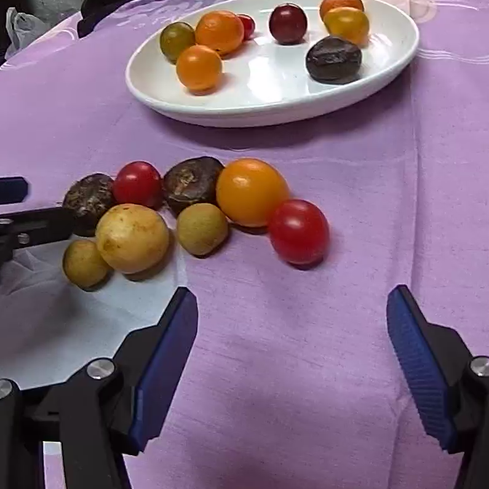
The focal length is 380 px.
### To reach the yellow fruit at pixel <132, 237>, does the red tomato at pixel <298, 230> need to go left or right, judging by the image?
left

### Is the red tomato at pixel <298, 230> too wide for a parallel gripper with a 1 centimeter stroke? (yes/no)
yes

